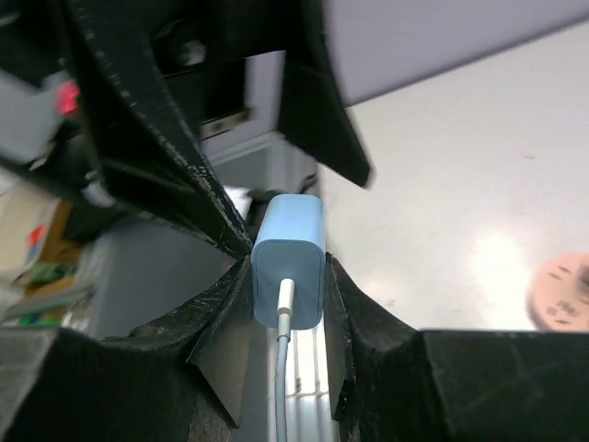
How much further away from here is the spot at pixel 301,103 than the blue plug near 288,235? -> 7.9 centimetres, approximately.
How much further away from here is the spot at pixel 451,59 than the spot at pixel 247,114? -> 40.4 centimetres, approximately.
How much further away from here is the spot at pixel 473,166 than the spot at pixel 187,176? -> 38.7 centimetres, approximately.
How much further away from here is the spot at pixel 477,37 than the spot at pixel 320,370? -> 10.9 centimetres, approximately.
